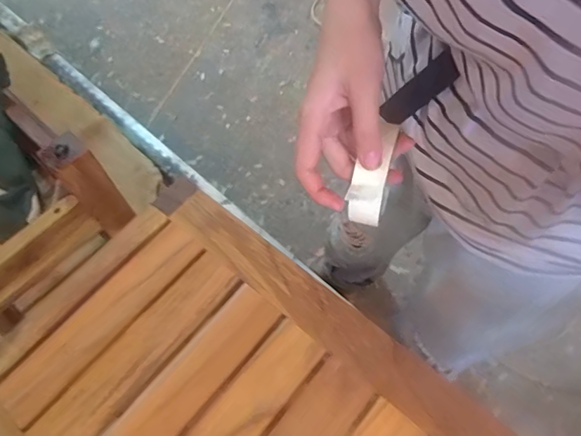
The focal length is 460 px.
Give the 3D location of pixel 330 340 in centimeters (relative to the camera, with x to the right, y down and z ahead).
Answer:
(3.5, 10.8, 40.4)

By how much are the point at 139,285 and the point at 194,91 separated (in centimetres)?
135.9

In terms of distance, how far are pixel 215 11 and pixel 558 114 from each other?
189.0 centimetres

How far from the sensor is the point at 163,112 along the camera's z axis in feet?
5.20

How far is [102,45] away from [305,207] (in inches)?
46.19

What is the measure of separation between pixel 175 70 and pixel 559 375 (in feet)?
5.06

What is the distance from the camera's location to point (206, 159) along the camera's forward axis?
61.79 inches

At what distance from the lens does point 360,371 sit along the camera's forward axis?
391 mm

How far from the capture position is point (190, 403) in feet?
1.26

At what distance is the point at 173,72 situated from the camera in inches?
65.68

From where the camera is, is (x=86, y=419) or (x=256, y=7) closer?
(x=86, y=419)

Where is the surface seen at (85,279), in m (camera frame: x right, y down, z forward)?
(-0.198, 0.059, 0.442)

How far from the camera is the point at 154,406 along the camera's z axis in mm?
383

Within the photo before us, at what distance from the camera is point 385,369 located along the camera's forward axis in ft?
1.27

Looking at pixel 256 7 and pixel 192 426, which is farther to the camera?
pixel 256 7

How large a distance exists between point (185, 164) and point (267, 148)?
548 millimetres

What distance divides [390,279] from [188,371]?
997mm

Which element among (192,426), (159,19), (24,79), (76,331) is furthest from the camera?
(159,19)

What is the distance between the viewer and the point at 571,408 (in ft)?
3.84

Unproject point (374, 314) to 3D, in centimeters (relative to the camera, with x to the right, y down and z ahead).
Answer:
(23.2, 26.8, 128.0)

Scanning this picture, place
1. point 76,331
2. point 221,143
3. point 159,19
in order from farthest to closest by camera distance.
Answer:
point 159,19 > point 221,143 > point 76,331

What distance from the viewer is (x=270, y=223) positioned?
142.8cm

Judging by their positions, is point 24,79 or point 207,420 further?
point 24,79
